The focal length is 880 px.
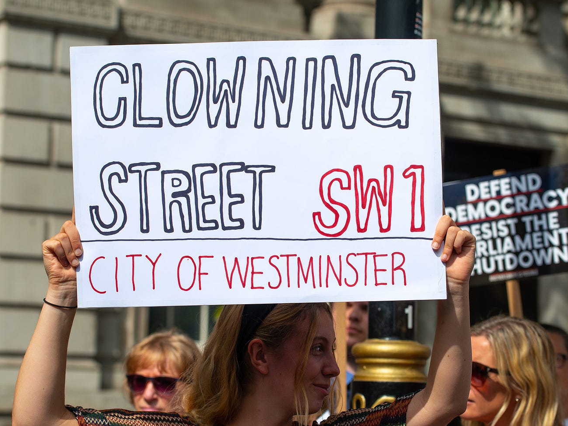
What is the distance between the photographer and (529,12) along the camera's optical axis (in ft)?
36.8

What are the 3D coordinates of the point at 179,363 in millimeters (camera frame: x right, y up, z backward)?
(-477, -682, -3986)

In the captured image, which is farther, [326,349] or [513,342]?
[513,342]

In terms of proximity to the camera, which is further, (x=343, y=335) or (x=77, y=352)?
(x=77, y=352)

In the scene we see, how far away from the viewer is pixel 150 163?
2.47m

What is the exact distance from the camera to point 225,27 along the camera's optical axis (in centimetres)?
915

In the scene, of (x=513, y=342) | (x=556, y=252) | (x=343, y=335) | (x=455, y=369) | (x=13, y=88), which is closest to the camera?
(x=455, y=369)

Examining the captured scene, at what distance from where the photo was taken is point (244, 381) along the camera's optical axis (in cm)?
245

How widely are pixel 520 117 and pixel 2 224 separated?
635cm

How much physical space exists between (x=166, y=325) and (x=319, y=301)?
6.80 metres

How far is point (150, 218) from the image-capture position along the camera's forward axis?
8.03 feet

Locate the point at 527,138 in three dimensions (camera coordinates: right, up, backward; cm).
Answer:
(305, 93, -1096)

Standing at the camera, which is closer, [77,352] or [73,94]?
[73,94]

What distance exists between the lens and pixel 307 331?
242cm

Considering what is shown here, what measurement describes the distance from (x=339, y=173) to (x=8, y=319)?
246 inches

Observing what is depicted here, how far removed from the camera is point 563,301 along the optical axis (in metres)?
11.0

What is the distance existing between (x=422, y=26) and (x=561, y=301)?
804 cm

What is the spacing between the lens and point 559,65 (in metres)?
11.2

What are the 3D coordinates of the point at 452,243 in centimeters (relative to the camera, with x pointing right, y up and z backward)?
(44, -8, -231)

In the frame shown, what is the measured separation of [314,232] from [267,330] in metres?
0.30

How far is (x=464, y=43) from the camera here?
1055cm

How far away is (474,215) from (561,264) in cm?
53

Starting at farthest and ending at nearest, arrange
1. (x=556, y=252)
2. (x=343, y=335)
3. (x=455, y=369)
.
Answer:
(x=556, y=252) → (x=343, y=335) → (x=455, y=369)
